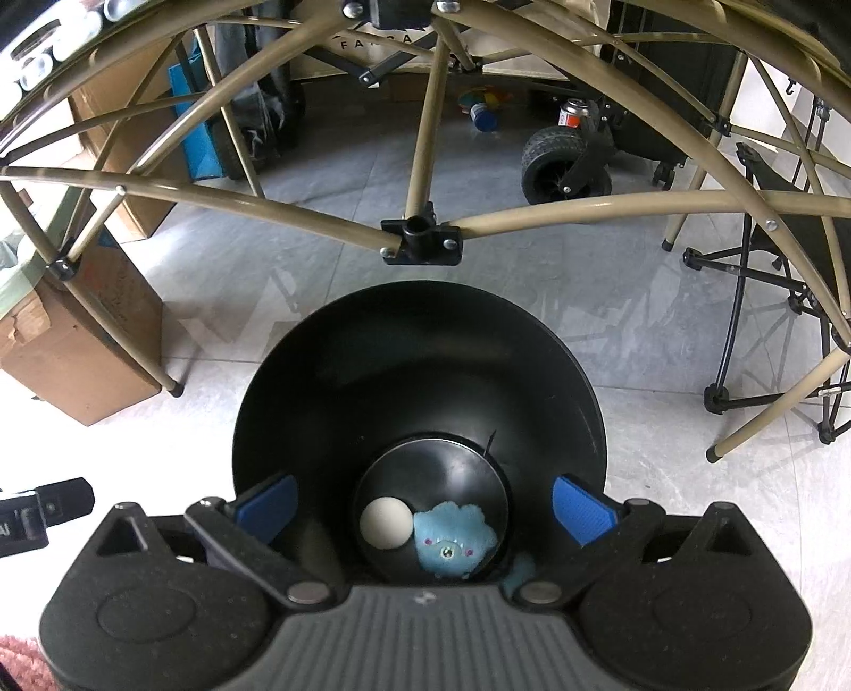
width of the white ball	2.4 inches
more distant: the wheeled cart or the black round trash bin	The wheeled cart
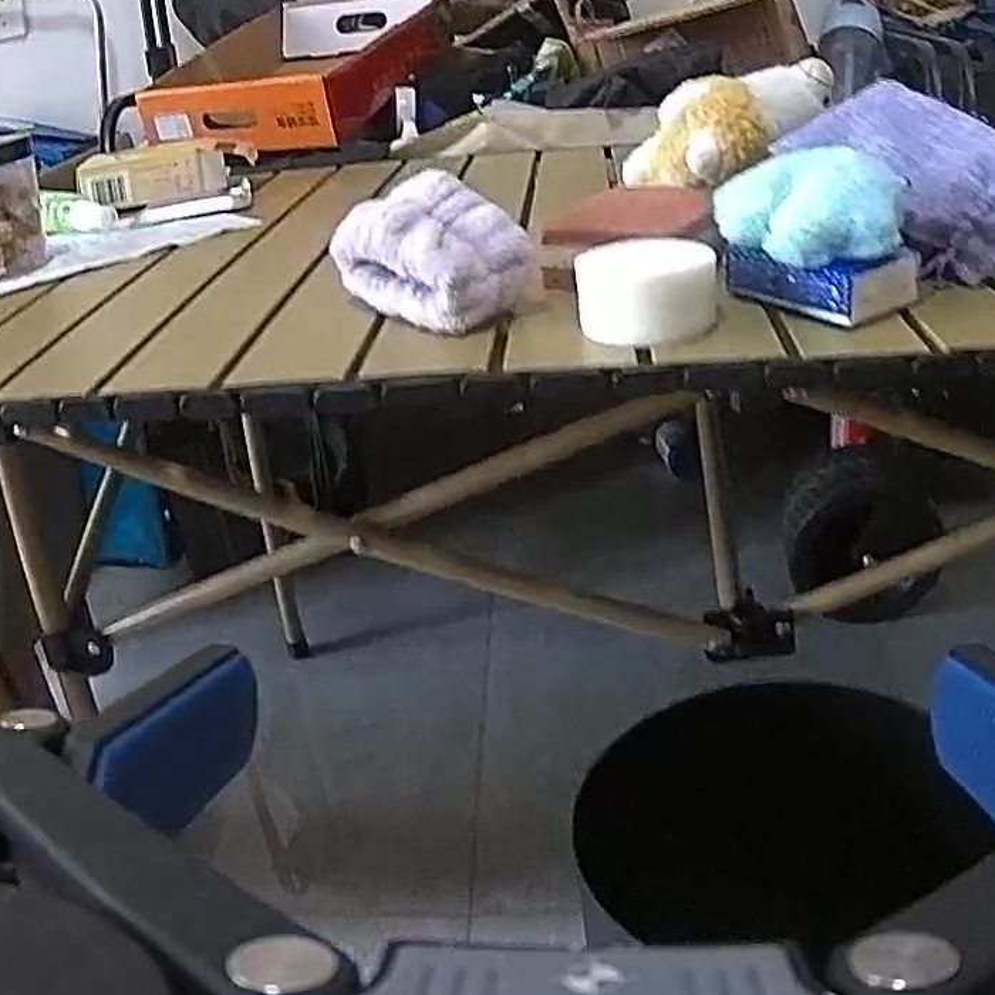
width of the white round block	2.5 inches
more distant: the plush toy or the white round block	The plush toy
